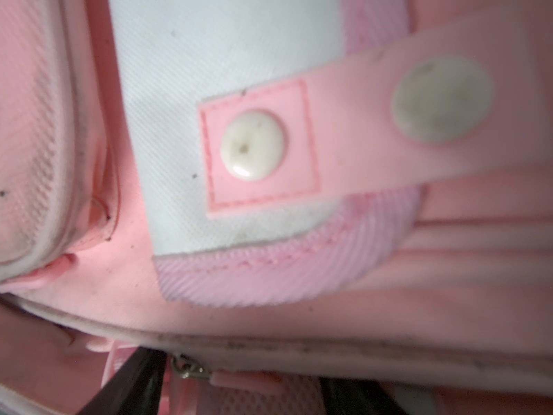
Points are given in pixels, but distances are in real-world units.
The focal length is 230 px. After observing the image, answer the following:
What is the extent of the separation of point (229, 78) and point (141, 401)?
0.322 ft

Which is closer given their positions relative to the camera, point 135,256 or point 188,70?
point 188,70

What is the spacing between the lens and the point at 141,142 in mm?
59

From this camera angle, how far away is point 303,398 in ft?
0.262

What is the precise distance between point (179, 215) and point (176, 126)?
0.072ft

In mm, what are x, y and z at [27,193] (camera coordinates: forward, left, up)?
(63, 77, 4)

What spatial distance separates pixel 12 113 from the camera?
0.060 metres

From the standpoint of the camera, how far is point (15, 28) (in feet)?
0.179

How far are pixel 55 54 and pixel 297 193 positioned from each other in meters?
0.072

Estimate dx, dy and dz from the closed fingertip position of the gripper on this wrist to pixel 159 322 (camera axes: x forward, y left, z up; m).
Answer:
(-0.019, 0.029, 0.014)

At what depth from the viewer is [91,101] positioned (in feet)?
0.197

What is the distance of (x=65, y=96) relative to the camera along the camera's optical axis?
0.056 metres

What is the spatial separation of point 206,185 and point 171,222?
15mm

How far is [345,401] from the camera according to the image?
68mm

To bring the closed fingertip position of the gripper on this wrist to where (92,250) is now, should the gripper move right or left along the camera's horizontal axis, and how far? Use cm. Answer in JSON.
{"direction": "left", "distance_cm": 5.7}

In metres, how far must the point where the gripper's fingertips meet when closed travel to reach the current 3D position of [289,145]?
0.077

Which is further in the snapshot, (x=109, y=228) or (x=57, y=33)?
(x=109, y=228)

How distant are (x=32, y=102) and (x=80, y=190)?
0.026 metres

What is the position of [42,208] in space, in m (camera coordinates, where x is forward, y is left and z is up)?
(0.062, 0.071, 0.000)

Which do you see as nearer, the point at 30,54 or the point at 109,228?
the point at 30,54

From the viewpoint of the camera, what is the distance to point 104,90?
63 mm

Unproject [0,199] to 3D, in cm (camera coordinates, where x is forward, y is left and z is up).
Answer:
(6.6, 9.1, 0.2)

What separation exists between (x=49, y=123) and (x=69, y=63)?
1.6 cm

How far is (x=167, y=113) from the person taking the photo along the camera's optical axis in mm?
58
